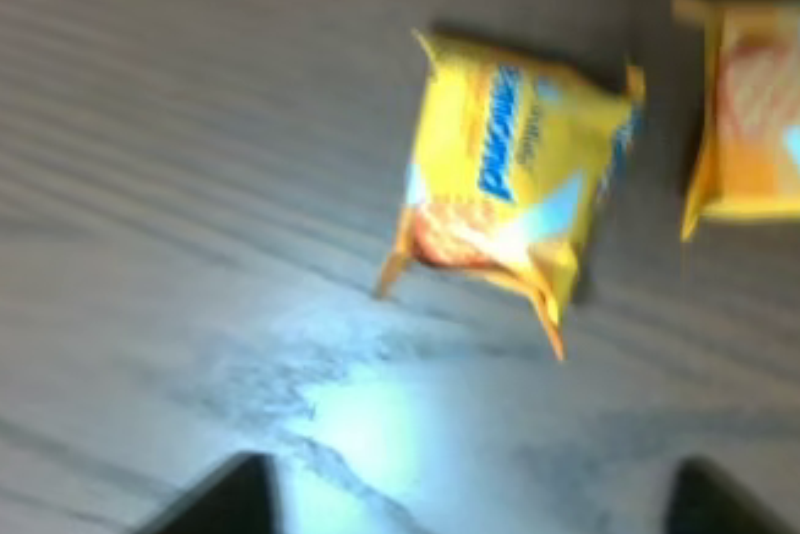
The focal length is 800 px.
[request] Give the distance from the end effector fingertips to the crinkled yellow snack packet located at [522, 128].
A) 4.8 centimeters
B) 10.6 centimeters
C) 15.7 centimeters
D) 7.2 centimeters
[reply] B)
